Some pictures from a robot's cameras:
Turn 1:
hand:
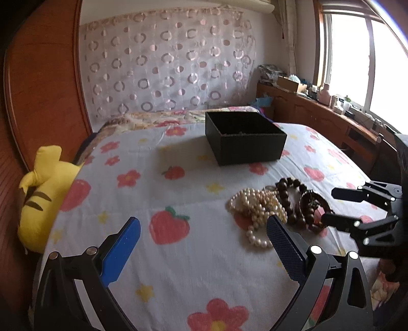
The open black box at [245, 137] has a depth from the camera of 0.24 metres.
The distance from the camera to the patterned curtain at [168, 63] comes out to 1.57 metres.
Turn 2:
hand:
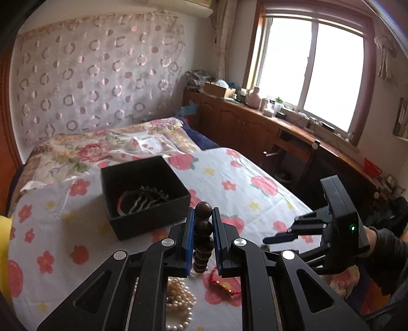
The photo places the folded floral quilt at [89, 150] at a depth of 0.84 metres.
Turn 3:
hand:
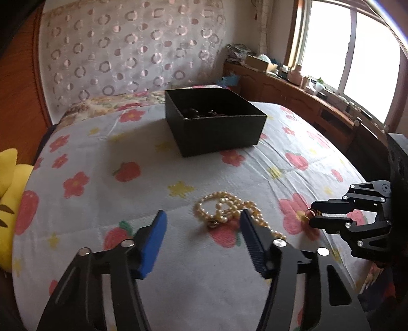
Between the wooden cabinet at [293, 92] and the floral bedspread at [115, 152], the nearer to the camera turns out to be the floral bedspread.
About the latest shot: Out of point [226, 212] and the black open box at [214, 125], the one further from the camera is the black open box at [214, 125].
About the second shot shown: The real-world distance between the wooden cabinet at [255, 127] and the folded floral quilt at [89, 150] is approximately 1.39 metres.
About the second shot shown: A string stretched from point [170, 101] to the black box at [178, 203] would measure 2.09 metres.
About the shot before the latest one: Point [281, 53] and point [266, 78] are 0.42 metres apart.
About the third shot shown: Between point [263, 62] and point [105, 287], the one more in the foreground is point [105, 287].
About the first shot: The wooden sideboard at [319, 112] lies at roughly 1.12 metres from the camera.
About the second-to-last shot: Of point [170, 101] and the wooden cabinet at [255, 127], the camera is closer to the wooden cabinet at [255, 127].
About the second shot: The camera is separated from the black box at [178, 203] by 0.23 metres.
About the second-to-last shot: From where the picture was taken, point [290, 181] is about 1.42 metres away.
